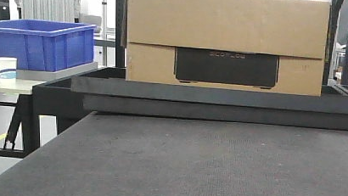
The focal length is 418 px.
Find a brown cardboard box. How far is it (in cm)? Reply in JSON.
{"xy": [223, 19], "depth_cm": 92.2}
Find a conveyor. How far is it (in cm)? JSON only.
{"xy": [223, 169], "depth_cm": 66.9}
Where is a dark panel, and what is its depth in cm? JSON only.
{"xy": [226, 67], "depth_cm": 94.6}
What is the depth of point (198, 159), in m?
0.705
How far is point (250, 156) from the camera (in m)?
0.740
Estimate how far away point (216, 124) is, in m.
0.928
